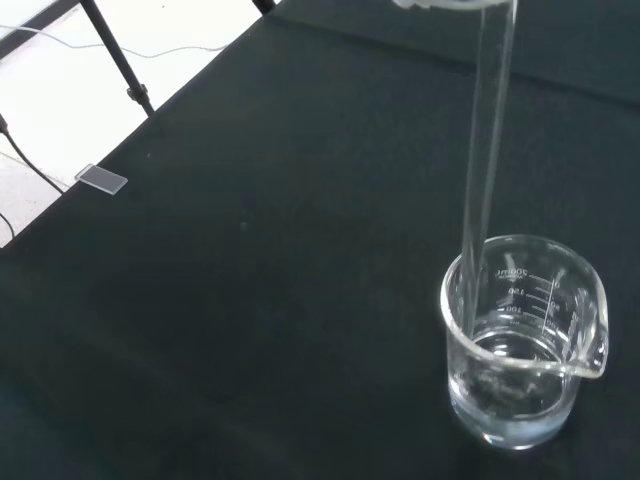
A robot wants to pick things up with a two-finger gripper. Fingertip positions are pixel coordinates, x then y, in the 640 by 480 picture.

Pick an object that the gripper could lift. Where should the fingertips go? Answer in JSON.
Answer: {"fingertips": [[419, 313], [626, 353]]}

